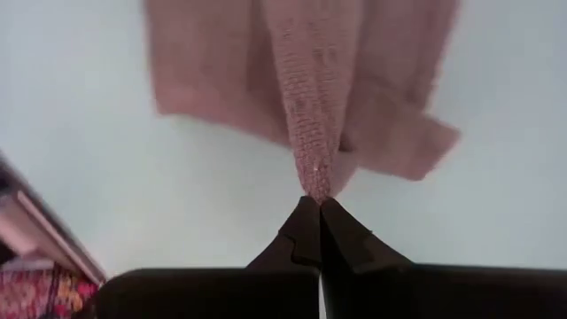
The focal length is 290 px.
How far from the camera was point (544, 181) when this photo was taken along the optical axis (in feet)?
0.75

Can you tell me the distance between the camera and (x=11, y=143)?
30.3cm

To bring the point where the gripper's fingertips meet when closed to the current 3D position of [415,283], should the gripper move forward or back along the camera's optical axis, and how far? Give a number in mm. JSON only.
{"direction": "back", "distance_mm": 72}

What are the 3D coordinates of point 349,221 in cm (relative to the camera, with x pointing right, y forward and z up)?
(1.9, 8.2, -1.7)

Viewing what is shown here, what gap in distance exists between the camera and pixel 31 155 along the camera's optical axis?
0.30m

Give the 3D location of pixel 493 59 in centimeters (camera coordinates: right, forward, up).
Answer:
(14.8, 20.1, 7.2)

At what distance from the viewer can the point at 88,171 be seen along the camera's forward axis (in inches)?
11.89

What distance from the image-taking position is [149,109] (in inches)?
10.33

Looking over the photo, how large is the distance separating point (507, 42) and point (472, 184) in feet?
0.36

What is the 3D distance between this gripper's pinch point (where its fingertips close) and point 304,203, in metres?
0.01

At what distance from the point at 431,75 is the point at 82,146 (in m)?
0.33

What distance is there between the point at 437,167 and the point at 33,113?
385 mm

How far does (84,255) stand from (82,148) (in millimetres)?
151

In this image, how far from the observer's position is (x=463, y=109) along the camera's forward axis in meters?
0.22

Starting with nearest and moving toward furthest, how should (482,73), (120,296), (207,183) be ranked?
1. (120,296)
2. (482,73)
3. (207,183)

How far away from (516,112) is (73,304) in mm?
539

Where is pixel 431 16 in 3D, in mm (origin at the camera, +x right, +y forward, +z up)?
(95, 185, 94)

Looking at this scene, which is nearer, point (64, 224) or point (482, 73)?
point (482, 73)

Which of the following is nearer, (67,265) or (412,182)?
(412,182)

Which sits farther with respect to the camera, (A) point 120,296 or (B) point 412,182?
(B) point 412,182

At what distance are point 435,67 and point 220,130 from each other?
17.8 centimetres

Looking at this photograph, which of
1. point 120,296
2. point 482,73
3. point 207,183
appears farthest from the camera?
point 207,183

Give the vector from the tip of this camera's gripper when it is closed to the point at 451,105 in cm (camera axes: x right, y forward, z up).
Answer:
(11.7, 10.9, 6.1)

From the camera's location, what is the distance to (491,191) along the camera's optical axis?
239mm

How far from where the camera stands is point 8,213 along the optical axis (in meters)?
0.35

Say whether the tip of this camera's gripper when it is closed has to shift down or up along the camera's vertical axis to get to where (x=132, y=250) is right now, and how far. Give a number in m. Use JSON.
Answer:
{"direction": "down", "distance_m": 0.087}

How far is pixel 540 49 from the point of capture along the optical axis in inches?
7.67
